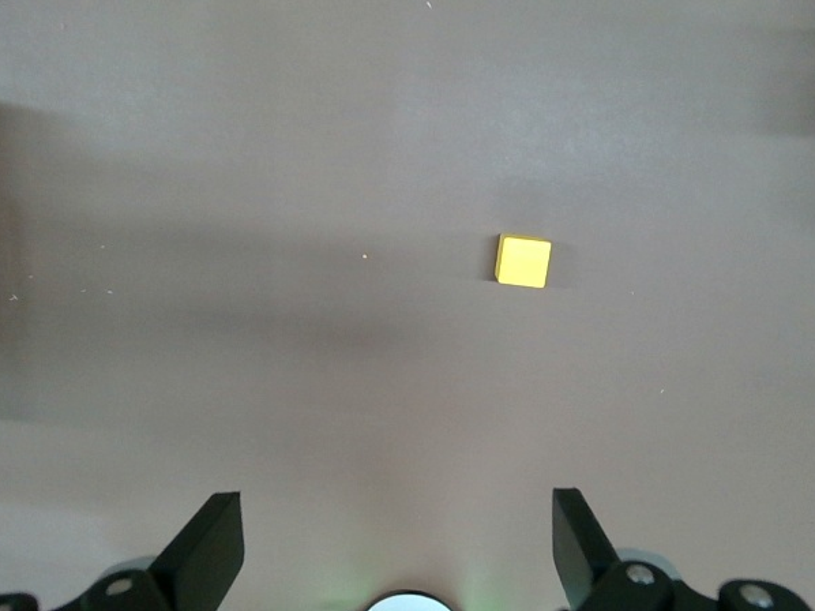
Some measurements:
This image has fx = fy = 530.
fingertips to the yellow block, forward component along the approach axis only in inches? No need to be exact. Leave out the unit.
16
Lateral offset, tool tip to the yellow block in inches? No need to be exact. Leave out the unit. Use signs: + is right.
4
